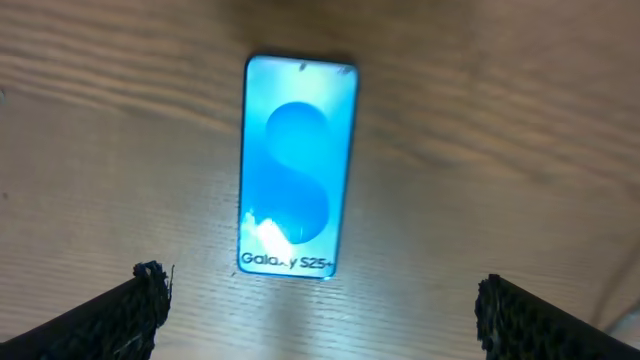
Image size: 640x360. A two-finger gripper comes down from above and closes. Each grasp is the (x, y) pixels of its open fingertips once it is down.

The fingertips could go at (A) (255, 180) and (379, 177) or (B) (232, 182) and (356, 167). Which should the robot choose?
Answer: B

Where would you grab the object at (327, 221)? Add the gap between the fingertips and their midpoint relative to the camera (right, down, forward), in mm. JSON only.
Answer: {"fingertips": [[230, 169], [355, 180]], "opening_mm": 90, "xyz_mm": [-20, -4, 235]}

